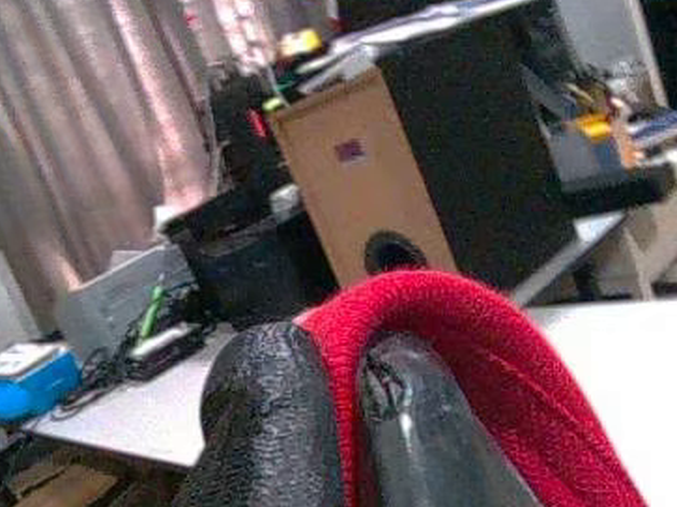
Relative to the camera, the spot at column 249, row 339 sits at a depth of 8.6 centimetres.
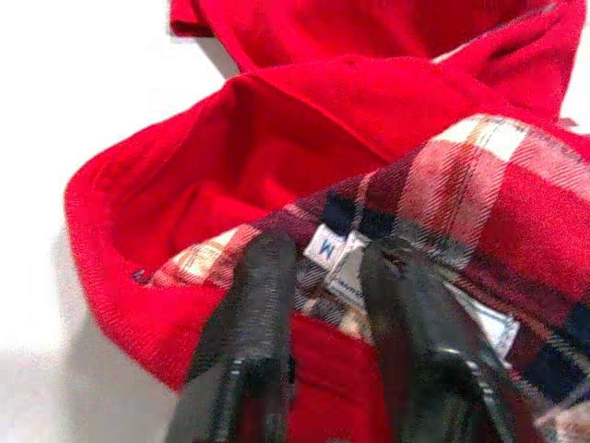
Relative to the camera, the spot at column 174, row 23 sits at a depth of 24.8 centimetres.
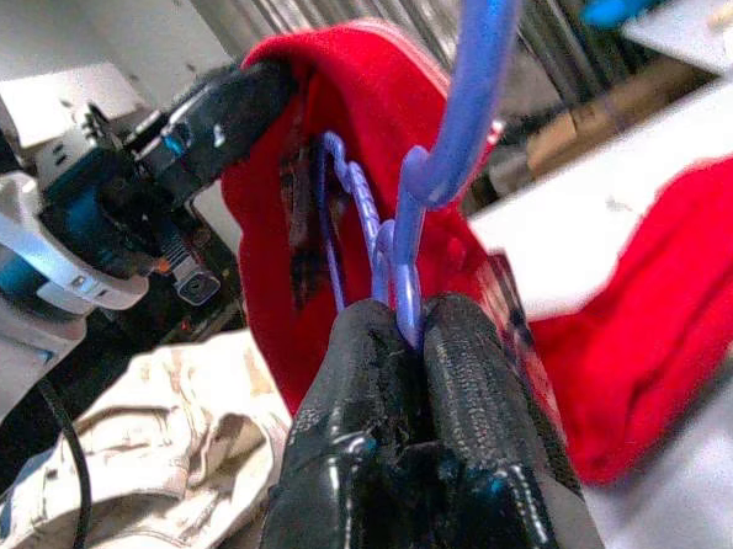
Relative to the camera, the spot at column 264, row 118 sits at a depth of 20.4 centimetres.
